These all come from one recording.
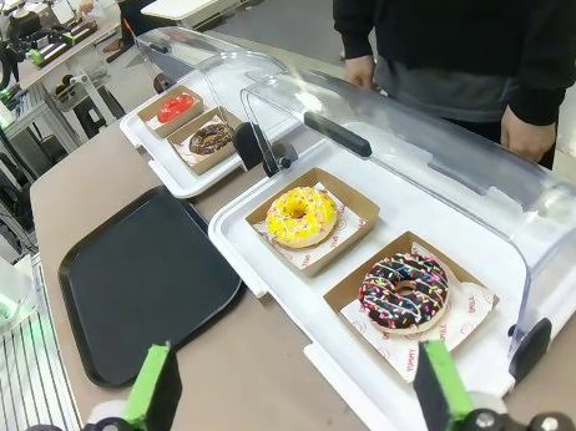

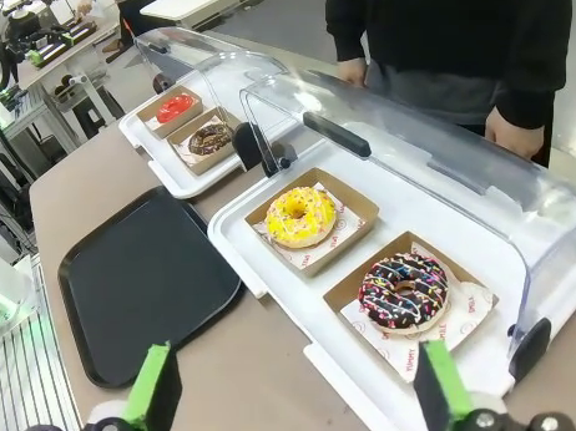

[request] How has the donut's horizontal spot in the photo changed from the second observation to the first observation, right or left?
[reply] Right.
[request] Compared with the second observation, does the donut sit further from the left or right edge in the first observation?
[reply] Left.
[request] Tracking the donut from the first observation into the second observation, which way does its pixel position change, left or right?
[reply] Left.
